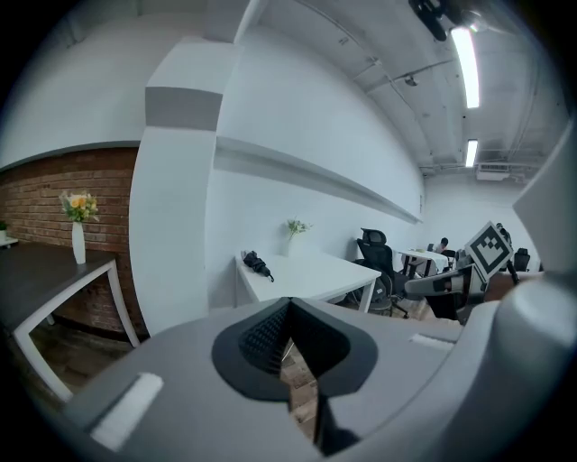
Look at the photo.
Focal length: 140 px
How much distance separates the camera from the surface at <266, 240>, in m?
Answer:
Approximately 0.987 m.
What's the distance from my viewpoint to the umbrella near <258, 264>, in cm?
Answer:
The umbrella near <258, 264> sits about 66.0 cm away.
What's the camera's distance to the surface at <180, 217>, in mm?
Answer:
Close to 558 mm.
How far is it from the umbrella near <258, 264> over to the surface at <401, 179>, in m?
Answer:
~2.785 m
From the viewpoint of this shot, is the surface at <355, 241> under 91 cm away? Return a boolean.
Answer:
false
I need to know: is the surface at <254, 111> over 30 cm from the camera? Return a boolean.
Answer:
true
